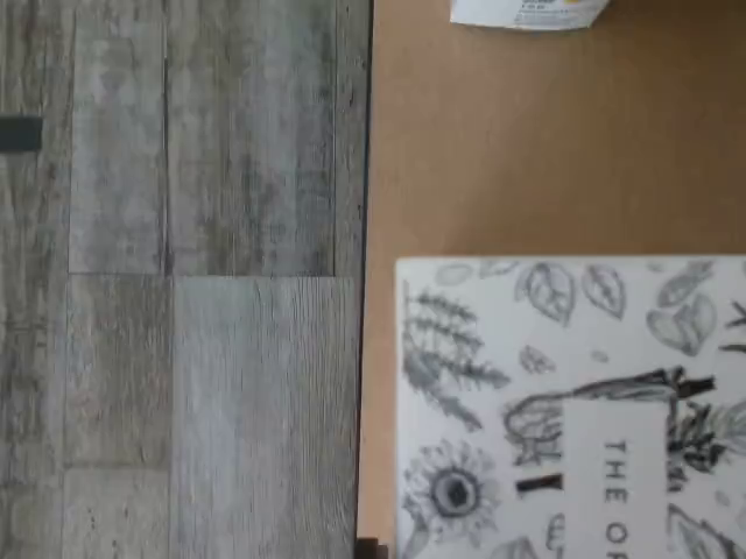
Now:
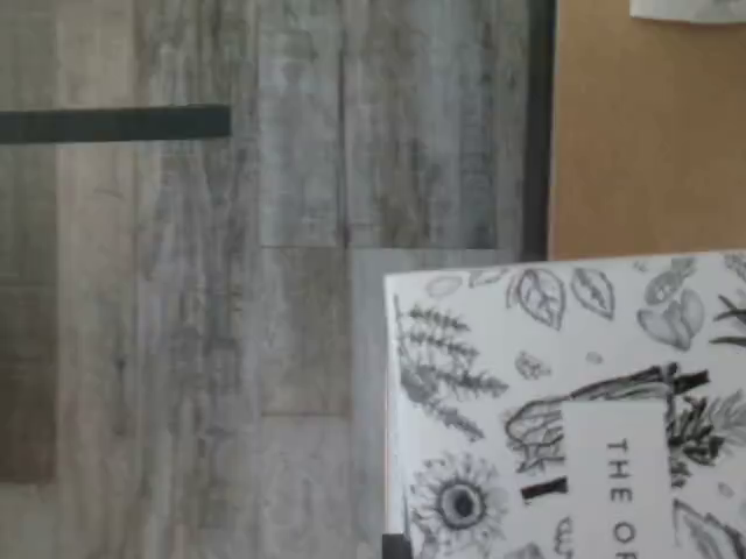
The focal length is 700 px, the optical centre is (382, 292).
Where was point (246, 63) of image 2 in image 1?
[60, 71]
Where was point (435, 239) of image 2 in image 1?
[268, 265]
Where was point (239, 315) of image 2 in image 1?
[43, 350]
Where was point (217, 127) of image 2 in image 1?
[25, 140]
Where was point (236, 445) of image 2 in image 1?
[35, 501]
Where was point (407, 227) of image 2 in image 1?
[237, 252]
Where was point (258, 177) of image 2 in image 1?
[69, 195]
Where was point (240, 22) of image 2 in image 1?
[56, 27]
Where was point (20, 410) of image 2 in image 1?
out of view
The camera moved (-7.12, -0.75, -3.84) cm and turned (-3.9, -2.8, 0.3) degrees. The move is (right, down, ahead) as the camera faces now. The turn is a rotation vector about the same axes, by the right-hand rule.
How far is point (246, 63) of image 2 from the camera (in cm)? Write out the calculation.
In image 1: (60, 71)
Lens distortion: small
Without the rotation = (60, 71) rotated by (3.9, 2.8, -0.3) degrees = (92, 24)
Shift in x = 92 - 246 = -154 px
Pixels from centre = 92 - 382 = -290 px
Depth = (focal length · move right - pixels from centre · move ahead) / shift = (700 · (-7.12) - (-290) · (-3.84)) / (-154) = (-4984 - 1113.6) / (-154) = -6097.6 / (-154) = 39.6 cm
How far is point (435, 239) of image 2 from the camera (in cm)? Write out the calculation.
In image 1: (268, 265)
Lens distortion: small
Without the rotation = (268, 265) rotated by (3.9, 2.8, -0.3) degrees = (302, 218)
Shift in x = 302 - 435 = -133 px
Pixels from centre = 302 - 382 = -80 px
Depth = (focal length · move right - pixels from centre · move ahead) / shift = (700 · (-7.12) - (-80) · (-3.84)) / (-133) = (-4984 - 307.2) / (-133) = -5291.2 / (-133) = 39.8 cm
